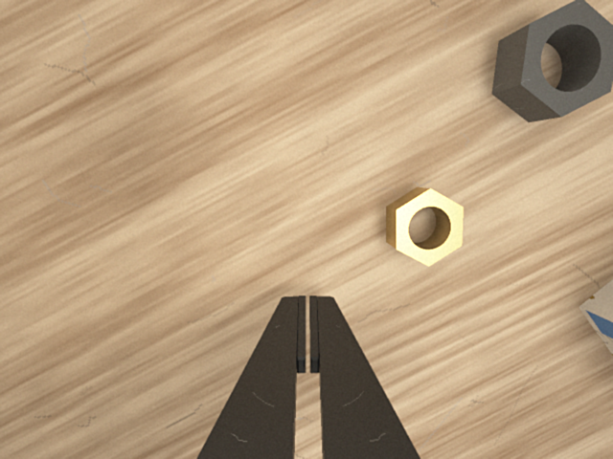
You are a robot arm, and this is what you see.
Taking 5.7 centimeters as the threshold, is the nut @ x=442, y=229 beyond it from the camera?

yes

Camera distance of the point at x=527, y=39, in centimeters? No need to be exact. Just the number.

10

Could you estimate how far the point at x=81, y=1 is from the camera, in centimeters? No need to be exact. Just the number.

10

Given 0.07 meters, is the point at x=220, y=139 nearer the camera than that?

no

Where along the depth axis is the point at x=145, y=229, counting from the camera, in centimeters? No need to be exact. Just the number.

11

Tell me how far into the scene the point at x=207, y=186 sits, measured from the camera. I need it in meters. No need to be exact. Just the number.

0.11

